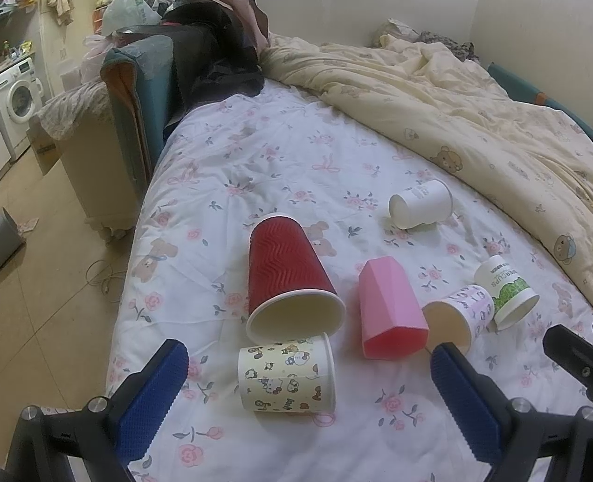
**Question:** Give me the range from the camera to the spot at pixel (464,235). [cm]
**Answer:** 40.5

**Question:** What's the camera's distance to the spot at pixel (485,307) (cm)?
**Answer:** 24.5

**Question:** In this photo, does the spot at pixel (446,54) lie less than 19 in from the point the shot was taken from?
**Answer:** No.

